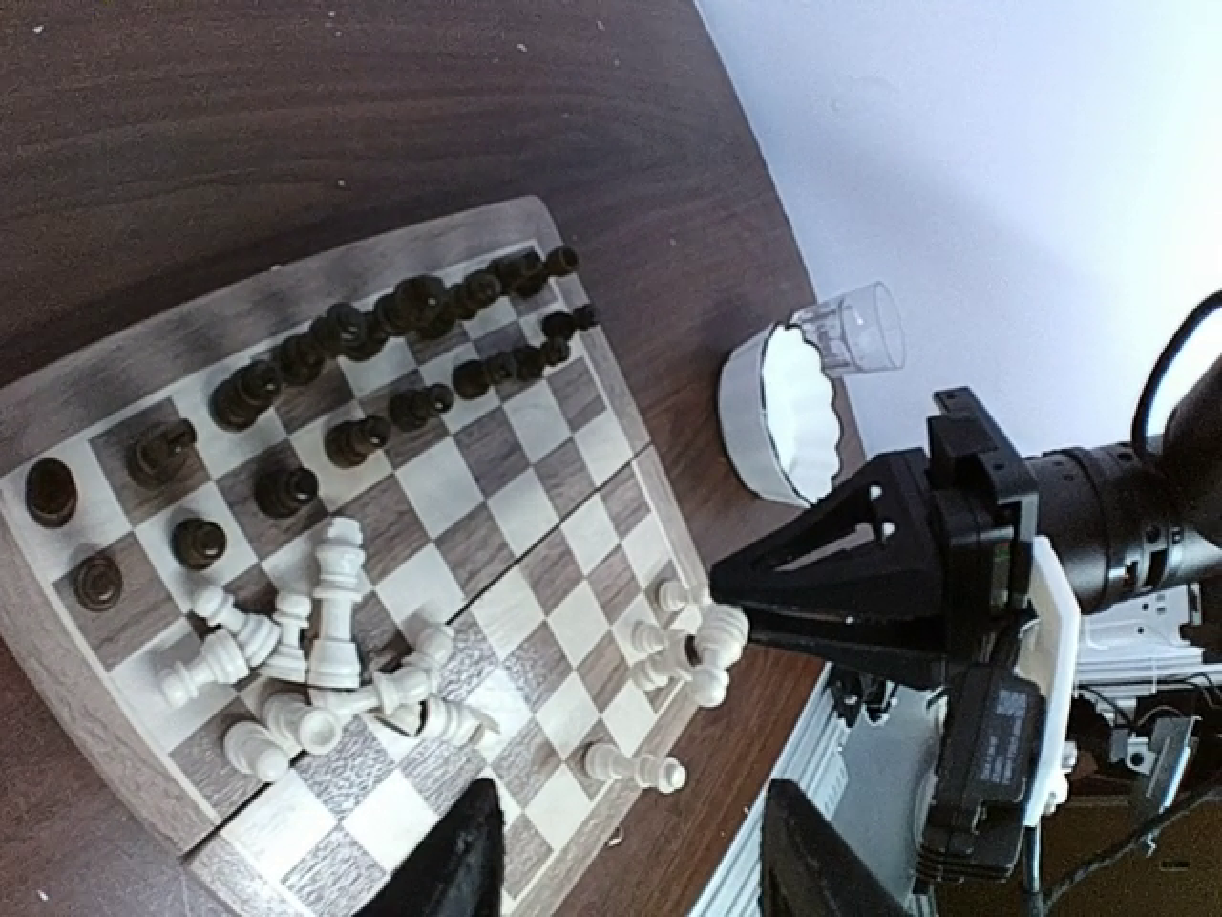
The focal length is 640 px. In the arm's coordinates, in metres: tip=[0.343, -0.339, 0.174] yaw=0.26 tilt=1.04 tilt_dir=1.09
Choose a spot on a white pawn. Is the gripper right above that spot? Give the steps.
White pawn: at (218, 663)
Where the gripper would land: (343, 725)
Offset right in the image ~ -0.035 m
Offset up in the image ~ 0.015 m
Image right, in the arm's axes = (cos(yaw), sin(yaw)) = (cos(0.26), sin(0.26)) = (0.966, 0.257)
Image up, in the arm's axes = (-sin(yaw), cos(yaw)) = (-0.257, 0.966)
Move = offset right * image right + offset up * image up = -0.035 * (0.966, 0.257) + 0.015 * (-0.257, 0.966) = (-0.038, 0.005) m
Goal = tip + move = (0.343, -0.339) + (-0.038, 0.005) = (0.305, -0.334) m
Distance to move = sqrt((-0.038)**2 + 0.005**2) = 0.038 m
Lined up (within 0.02 m)? 0.038 >= 0.02, so no
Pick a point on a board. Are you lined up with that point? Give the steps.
Board: at (520, 520)
Where the gripper would land: (343, 725)
Offset right in the image ~ 0.088 m
Offset up in the image ~ 0.079 m
Image right, in the arm's axes = (cos(yaw), sin(yaw)) = (cos(0.26), sin(0.26)) = (0.966, 0.257)
Image up, in the arm's axes = (-sin(yaw), cos(yaw)) = (-0.257, 0.966)
Move = offset right * image right + offset up * image up = 0.088 * (0.966, 0.257) + 0.079 * (-0.257, 0.966) = (0.065, 0.099) m
Goal = tip + move = (0.343, -0.339) + (0.065, 0.099) = (0.408, -0.240) m
Distance to move = sqrt(0.065**2 + 0.099**2) = 0.118 m
Lined up (within 0.02 m)? 0.118 >= 0.02, so no
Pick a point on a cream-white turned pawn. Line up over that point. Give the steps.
Cream-white turned pawn: at (252, 749)
Where the gripper would land: (343, 725)
Offset right in the image ~ -0.023 m
Offset up in the image ~ -0.010 m
Image right, in the arm's axes = (cos(yaw), sin(yaw)) = (cos(0.26), sin(0.26)) = (0.966, 0.257)
Image up, in the arm's axes = (-sin(yaw), cos(yaw)) = (-0.257, 0.966)
Move = offset right * image right + offset up * image up = -0.023 * (0.966, 0.257) + (-0.010) * (-0.257, 0.966) = (-0.020, -0.016) m
Goal = tip + move = (0.343, -0.339) + (-0.020, -0.016) = (0.323, -0.355) m
Distance to move = sqrt((-0.020)**2 + (-0.016)**2) = 0.026 m
Lined up before the move (within 0.02 m)? 0.026 >= 0.02, so no
